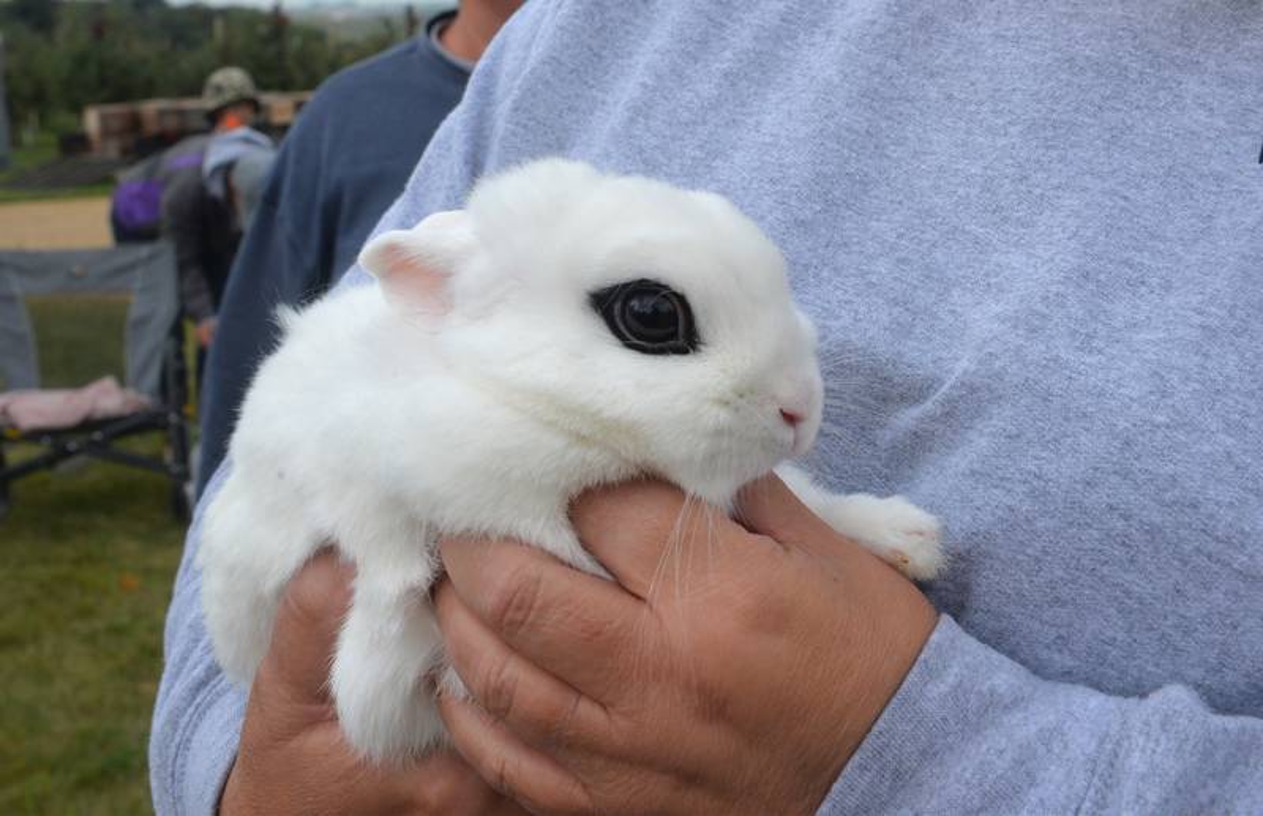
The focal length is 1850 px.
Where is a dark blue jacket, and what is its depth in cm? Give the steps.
Position in the image: (321, 209)
Edge pixels: (198, 490), (431, 22)
Apparent span = √((431 - 198)² + (490 - 22)²) = 523 px
Physical span ≈ 54.1 cm
Depth = focal length × physical span / apparent span = 1850 × 54.1 / 523 = 191.4 cm
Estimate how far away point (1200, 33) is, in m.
1.127
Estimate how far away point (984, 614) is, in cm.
111.6
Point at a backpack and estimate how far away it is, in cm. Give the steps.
Position in the image: (150, 190)
Edge pixels: (114, 240), (201, 134)
Apparent span = √((201 - 114)² + (240 - 134)²) = 137 px
Physical span ≈ 35.7 cm
Depth = focal length × physical span / apparent span = 1850 × 35.7 / 137 = 482.1 cm
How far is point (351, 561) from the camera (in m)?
1.117
